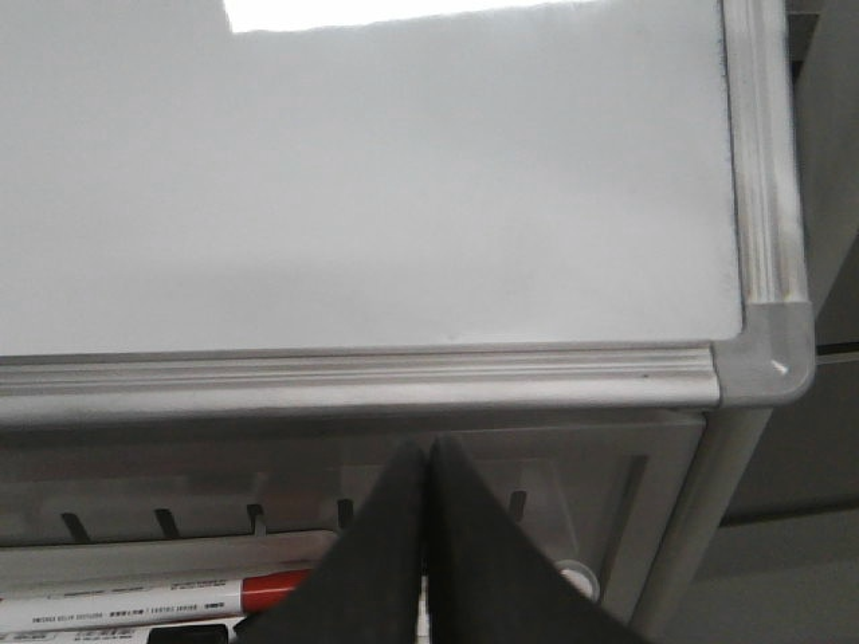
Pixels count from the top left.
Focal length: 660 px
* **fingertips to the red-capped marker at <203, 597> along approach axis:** 13.0 centimetres
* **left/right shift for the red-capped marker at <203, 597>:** left by 10.0 centimetres
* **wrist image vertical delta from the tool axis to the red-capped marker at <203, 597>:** down by 15.0 centimetres
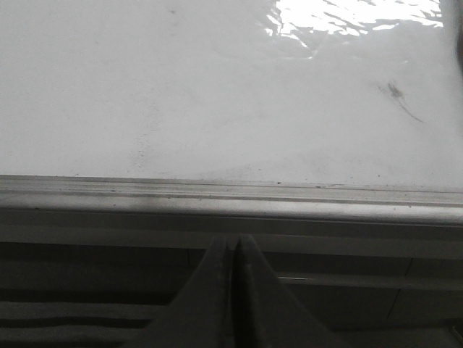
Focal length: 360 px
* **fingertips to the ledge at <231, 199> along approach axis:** 9.1 centimetres
